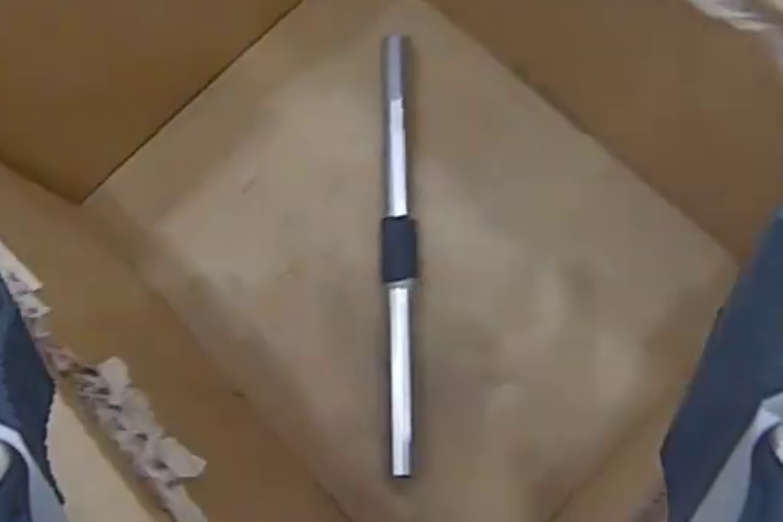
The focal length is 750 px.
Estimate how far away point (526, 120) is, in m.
0.39
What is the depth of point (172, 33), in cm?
37.2
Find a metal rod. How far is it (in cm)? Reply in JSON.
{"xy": [400, 231], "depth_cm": 36.5}
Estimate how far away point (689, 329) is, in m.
0.35
